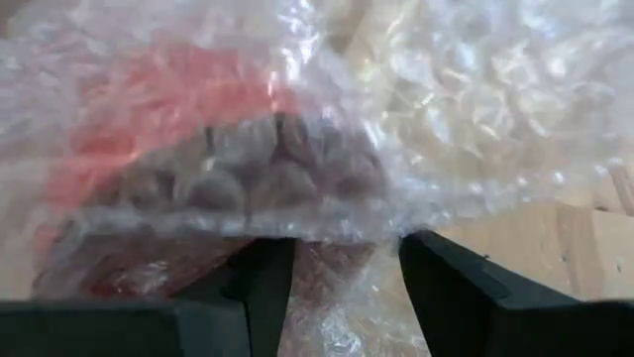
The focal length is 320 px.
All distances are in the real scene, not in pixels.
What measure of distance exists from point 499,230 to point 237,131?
121mm

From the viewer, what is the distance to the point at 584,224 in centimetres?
14.2

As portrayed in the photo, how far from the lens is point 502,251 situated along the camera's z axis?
0.445ft

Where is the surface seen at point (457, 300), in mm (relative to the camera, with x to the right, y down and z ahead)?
(30, 26, 70)

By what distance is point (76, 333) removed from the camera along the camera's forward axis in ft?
0.12

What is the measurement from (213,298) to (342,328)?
7.3 centimetres

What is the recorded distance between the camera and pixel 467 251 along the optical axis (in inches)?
3.18

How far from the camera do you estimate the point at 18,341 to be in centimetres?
3.5

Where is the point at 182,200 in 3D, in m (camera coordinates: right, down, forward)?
(-0.040, 0.005, 0.094)

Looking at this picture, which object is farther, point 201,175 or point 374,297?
point 374,297

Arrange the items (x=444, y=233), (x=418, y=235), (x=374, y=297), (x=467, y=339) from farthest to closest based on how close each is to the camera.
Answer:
(x=444, y=233), (x=374, y=297), (x=418, y=235), (x=467, y=339)

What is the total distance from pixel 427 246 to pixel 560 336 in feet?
0.13

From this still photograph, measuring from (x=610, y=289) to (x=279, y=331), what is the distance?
0.424 ft

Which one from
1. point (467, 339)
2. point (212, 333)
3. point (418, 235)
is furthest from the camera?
point (418, 235)

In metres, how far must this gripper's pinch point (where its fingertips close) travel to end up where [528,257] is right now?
0.08

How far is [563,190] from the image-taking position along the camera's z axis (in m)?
0.15

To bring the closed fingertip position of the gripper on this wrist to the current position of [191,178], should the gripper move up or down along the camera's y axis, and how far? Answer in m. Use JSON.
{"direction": "up", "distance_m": 0.020}

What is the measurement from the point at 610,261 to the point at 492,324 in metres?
0.11

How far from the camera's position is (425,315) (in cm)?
8.5

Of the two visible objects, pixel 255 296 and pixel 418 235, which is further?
pixel 418 235

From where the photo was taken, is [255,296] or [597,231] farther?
[597,231]

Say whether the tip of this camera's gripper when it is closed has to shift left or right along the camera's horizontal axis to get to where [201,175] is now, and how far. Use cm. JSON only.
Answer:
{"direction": "left", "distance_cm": 4.5}

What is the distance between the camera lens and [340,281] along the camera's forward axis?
119 mm

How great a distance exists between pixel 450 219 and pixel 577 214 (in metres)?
0.06

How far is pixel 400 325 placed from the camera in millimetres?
117

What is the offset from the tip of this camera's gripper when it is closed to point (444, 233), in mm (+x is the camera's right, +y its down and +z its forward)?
(45, 4, 32)

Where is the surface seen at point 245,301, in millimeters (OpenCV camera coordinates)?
(-13, 21, 57)
